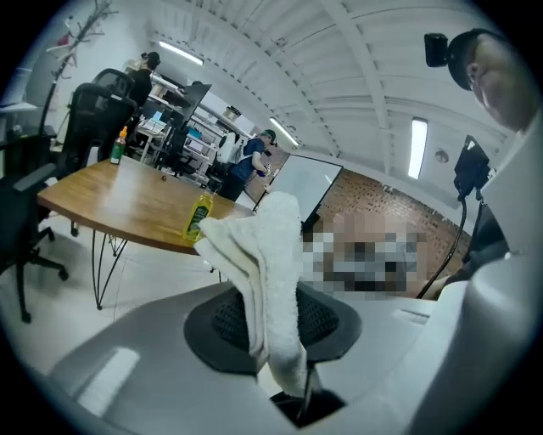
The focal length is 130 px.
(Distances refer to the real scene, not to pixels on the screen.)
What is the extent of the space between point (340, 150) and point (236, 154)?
10.318ft

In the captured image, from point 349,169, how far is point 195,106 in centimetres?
346.9

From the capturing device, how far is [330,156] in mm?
3474

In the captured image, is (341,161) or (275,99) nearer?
(275,99)

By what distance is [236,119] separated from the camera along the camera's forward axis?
288.6 cm

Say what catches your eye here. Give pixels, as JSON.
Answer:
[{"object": "folded white terry cloth", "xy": [267, 273]}]

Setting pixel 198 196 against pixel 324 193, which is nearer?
pixel 198 196

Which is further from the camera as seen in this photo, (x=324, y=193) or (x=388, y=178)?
(x=388, y=178)

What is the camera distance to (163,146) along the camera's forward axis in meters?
1.612

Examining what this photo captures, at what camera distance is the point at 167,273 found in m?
0.863

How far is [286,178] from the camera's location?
2146 millimetres

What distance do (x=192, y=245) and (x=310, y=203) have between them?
1513mm

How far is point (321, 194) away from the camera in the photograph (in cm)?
156.1

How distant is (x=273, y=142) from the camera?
5.595 ft

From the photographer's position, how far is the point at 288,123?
3518mm

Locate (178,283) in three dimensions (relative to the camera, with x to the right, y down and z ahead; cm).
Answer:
(-76.9, 56.4, 85.4)

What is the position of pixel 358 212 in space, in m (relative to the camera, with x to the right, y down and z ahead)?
(1.898, -0.056, 2.487)

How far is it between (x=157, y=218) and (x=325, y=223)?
9.983ft
